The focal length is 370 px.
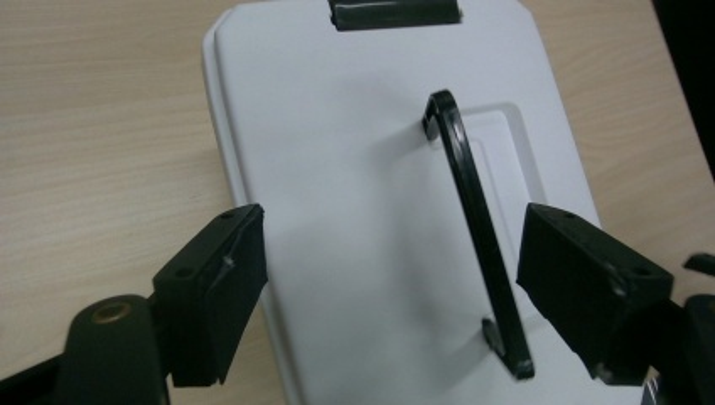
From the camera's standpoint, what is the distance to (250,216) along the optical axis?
3.51 inches

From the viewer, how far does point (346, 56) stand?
0.517 ft

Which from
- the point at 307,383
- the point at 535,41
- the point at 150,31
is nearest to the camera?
the point at 307,383

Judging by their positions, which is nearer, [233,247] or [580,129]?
[233,247]

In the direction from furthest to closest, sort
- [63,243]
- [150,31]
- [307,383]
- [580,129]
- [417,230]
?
[580,129] > [150,31] > [63,243] > [417,230] > [307,383]

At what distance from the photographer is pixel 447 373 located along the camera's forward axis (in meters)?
0.152

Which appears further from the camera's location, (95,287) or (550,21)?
(550,21)

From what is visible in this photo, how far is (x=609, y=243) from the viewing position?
0.249 feet

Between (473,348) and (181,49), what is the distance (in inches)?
11.05

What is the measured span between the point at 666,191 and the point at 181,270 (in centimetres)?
55.8

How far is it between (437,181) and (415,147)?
0.70 inches

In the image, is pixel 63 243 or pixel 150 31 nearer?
pixel 63 243

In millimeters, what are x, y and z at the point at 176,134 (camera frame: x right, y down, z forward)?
(-133, -50, 266)

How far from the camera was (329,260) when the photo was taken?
144 mm

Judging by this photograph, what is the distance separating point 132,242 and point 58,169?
0.218ft

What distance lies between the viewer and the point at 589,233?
0.080 m

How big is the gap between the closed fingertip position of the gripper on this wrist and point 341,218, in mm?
40

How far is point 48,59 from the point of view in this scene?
245 mm

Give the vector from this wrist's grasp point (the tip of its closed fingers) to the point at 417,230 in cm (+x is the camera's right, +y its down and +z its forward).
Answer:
(1.5, 1.0, 4.5)

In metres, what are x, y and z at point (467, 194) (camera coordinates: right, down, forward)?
(0.033, -0.002, 0.109)

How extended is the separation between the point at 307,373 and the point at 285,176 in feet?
0.246

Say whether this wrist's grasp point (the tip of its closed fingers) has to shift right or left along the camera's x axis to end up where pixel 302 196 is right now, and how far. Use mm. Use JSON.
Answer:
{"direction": "left", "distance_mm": 32}

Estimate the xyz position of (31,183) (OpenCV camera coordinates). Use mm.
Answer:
(-211, -13, 235)

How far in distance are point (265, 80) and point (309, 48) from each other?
0.024 m

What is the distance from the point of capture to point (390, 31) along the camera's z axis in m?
0.165

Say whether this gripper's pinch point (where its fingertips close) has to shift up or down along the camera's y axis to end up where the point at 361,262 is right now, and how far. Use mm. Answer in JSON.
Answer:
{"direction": "down", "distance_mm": 22}

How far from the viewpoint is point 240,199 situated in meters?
0.141
